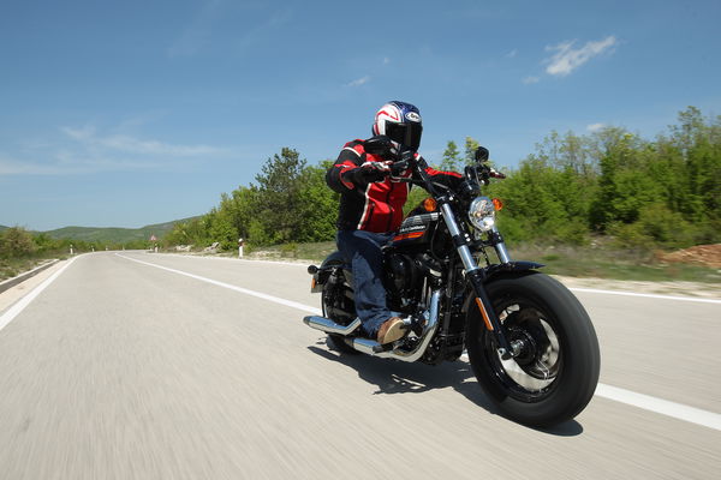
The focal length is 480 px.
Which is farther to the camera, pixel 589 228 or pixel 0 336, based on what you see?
pixel 589 228

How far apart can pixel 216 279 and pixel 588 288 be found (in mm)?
7993

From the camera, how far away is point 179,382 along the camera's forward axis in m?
3.37

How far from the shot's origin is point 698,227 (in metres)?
14.9

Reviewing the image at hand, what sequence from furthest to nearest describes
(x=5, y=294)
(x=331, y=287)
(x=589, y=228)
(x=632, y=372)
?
(x=589, y=228)
(x=5, y=294)
(x=331, y=287)
(x=632, y=372)

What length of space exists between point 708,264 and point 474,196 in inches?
377

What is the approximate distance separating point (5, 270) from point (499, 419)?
2097 cm

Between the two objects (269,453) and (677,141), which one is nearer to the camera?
(269,453)

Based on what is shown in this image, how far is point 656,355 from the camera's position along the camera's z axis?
3.47 metres

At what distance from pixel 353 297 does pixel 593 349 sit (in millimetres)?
1941

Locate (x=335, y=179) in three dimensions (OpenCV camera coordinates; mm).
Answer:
(-163, -402, 3164)

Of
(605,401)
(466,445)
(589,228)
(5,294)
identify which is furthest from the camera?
(589,228)

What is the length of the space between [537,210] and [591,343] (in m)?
22.5

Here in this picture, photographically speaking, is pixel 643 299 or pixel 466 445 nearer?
pixel 466 445

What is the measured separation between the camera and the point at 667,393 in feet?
8.96

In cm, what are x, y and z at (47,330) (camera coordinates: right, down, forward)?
(-370, 107, 565)

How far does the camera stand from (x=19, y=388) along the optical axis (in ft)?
11.0

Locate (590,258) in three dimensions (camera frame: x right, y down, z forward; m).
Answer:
(5.07, 0.41, 10.54)

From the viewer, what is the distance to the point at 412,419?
8.30 ft

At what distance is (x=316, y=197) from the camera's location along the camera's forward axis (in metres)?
54.2

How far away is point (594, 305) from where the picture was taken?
17.9ft

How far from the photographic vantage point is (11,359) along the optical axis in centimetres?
426

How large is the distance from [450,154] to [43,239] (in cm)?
6668
